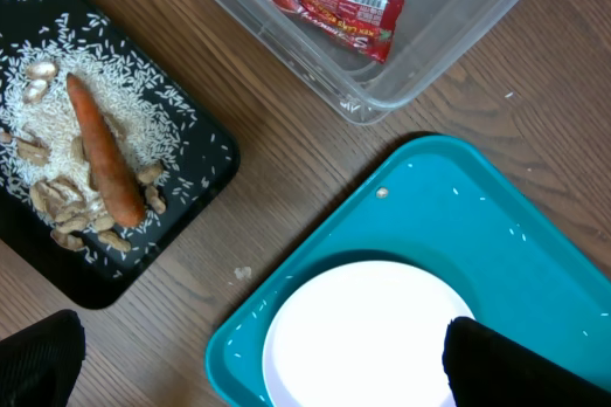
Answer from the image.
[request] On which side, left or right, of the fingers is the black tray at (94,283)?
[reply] Should be left.
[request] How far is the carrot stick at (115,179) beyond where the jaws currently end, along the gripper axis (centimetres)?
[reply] I'd say 20.4cm.
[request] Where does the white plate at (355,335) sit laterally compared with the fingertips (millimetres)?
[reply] Roughly 79mm to the right.
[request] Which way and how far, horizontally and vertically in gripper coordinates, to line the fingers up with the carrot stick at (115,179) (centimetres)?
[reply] It's 11.9cm to the left and 4.6cm down in the gripper's frame.
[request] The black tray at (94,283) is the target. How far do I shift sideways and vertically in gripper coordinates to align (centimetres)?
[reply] The sideways and vertical offset from the gripper's axis to the black tray at (94,283) is 15.2cm to the left and 14.3cm down.
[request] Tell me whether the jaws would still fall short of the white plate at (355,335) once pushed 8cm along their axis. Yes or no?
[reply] Yes.
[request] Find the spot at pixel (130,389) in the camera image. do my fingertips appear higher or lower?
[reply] The fingertips are higher in the camera image.
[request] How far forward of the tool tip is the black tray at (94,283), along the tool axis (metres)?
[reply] Around 0.196m forward.
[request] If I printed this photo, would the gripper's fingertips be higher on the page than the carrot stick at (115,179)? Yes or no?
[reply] No.
